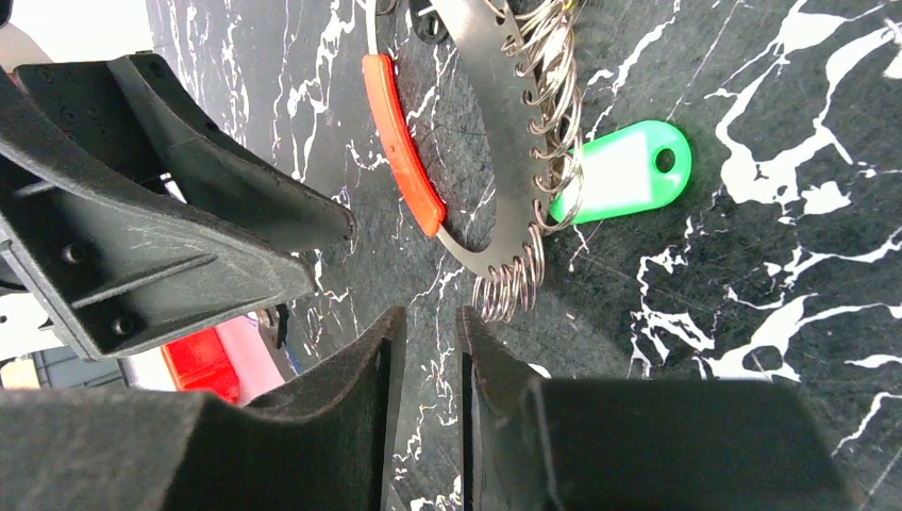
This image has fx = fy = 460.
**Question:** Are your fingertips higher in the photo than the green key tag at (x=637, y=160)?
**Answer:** no

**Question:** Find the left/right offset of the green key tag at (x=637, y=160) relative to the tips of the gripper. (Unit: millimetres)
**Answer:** 55 right

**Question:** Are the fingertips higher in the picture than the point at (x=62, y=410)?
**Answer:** yes

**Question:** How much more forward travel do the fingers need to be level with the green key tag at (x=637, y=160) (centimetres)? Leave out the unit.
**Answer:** 1.1

